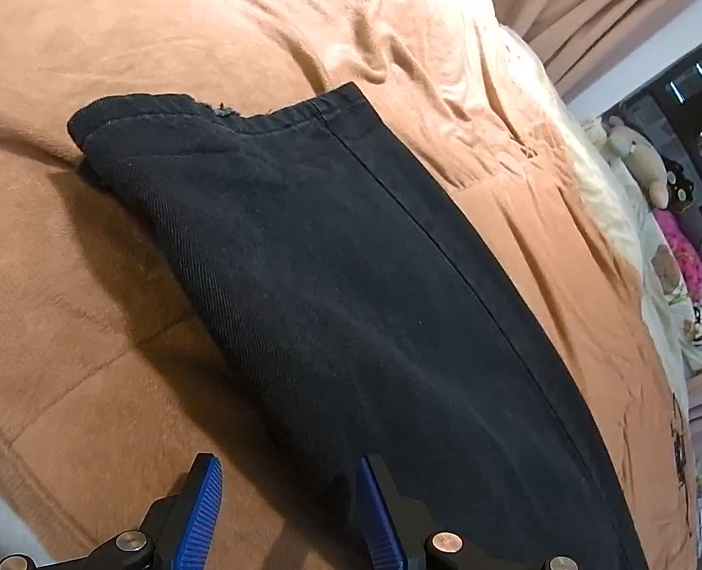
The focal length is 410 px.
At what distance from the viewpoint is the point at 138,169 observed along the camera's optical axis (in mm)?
117

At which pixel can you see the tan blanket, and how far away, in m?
[16,198], 0.107 m

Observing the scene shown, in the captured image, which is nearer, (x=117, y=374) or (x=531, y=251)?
(x=117, y=374)

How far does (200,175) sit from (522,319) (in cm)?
24.4

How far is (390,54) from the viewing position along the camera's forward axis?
41.7 centimetres

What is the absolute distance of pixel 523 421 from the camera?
0.766 feet

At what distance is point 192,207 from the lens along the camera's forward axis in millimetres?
127

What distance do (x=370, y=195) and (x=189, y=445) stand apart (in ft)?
0.573

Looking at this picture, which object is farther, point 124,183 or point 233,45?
point 233,45

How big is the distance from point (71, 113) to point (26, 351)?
0.394ft

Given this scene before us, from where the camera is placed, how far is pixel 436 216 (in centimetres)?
26.9

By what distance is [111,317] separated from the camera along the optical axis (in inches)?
4.45

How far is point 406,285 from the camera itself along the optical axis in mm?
216

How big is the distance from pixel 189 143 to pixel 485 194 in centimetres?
35.5

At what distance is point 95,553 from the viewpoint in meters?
0.054

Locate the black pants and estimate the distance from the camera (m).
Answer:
(347, 295), 0.177 m

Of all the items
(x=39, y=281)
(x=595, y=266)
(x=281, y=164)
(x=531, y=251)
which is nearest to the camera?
(x=39, y=281)

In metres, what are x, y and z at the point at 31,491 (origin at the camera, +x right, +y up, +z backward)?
(-0.088, -0.055, -0.075)

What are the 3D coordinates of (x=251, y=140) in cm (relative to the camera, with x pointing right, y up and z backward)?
(-4.7, 7.5, -19.4)
